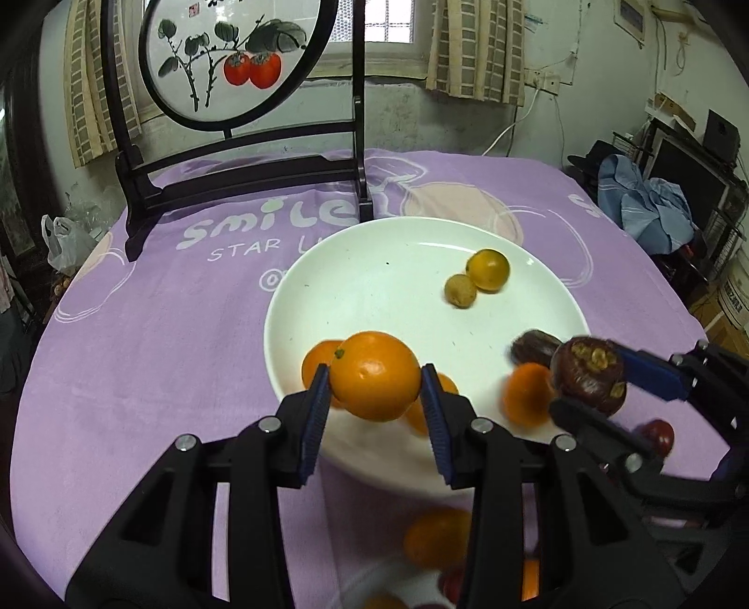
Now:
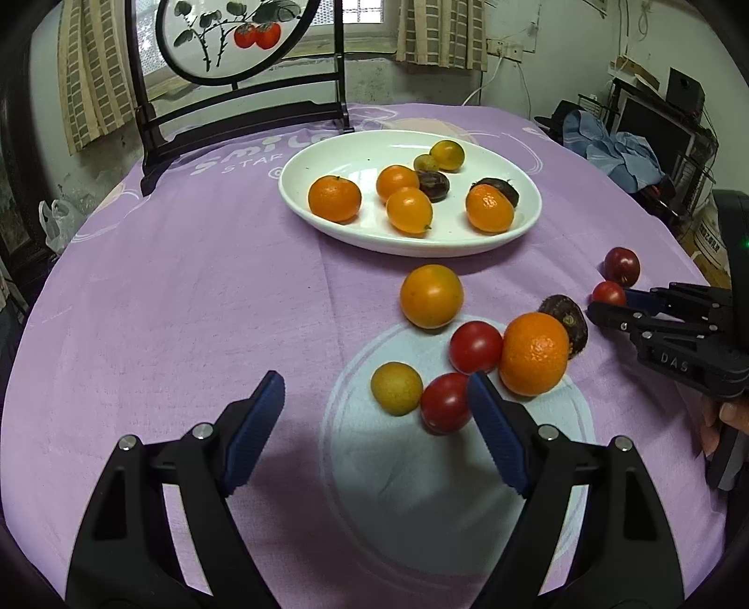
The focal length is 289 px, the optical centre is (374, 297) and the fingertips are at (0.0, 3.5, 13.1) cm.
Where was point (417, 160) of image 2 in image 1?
[449, 285]
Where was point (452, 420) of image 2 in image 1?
out of view
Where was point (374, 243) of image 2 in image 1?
[382, 484]
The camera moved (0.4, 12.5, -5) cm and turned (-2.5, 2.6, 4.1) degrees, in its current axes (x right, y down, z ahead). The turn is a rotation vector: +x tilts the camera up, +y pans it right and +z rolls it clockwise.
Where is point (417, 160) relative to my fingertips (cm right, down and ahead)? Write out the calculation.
Match in image 1: (449, 285)
Lens distortion: too large to triangulate
Estimated depth: about 28.8 cm
Right of the camera: about 4.7 cm
Down from the camera: about -14.9 cm
From the fingertips = (right, down, depth) - fingertips = (4.7, -14.9, 28.8) - (0.0, 3.5, 13.1) = (4.7, -18.4, 15.7) cm
Is that point where the fingertips would close? no
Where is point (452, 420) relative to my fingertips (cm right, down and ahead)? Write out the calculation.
Match in image 1: out of view, so can't triangulate
Estimated depth: about 12.1 cm
Right of the camera: about 3.6 cm
Down from the camera: about 5.7 cm
From the fingertips = (right, down, depth) - fingertips = (3.6, 5.7, 12.1) - (0.0, 3.5, 13.1) = (3.6, 2.2, -1.0) cm
Is that point where the fingertips would close? no
